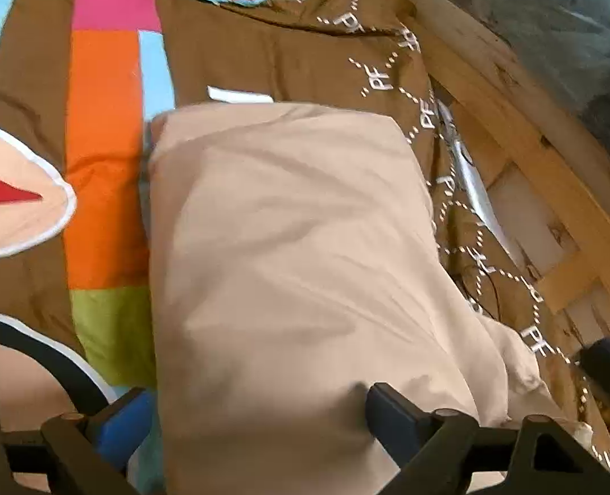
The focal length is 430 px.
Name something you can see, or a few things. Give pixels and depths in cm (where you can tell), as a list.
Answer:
- bedspread (40, 70): 25.7 cm
- folded beige garment (296, 263)

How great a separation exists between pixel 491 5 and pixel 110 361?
605 mm

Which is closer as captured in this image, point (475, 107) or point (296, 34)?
point (296, 34)

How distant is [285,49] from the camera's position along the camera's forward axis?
42.2 centimetres

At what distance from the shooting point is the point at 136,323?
0.711 ft

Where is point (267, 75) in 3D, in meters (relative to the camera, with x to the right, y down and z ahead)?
(-0.035, -0.175, 0.401)

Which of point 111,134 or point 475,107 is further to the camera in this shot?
point 475,107

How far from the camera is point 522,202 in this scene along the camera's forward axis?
498 mm

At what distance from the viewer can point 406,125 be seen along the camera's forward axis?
17.29 inches

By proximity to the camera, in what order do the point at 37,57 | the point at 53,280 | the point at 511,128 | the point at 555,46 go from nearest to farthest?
the point at 53,280 → the point at 37,57 → the point at 555,46 → the point at 511,128

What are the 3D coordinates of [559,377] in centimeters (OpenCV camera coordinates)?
(23.0, 10.8, 31.4)

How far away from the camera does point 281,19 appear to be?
0.430 m

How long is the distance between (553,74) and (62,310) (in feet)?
1.799

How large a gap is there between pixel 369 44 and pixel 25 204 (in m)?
0.402

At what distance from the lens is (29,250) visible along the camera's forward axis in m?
0.201

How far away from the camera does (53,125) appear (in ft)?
0.818

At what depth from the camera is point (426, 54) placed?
57.6 cm

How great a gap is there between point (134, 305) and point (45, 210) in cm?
8.4
